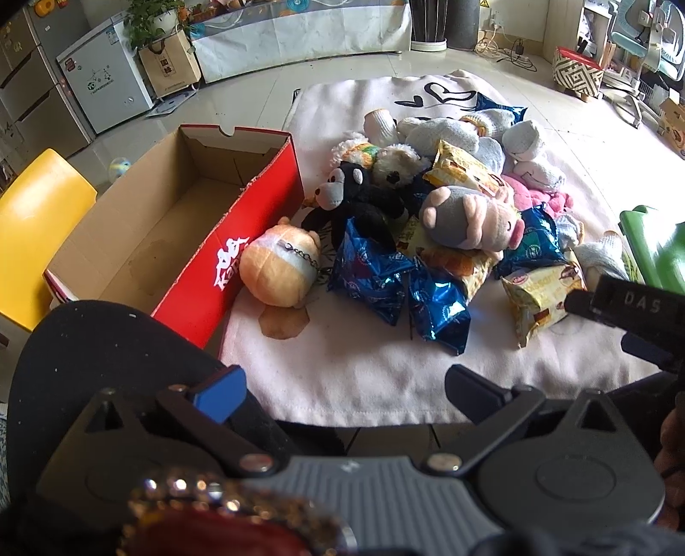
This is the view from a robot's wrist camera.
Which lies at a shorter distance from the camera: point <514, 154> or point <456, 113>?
point <514, 154>
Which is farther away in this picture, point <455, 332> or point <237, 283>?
point <237, 283>
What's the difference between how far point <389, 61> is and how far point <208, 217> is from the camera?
89.2 cm
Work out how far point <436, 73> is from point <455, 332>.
147.3 cm
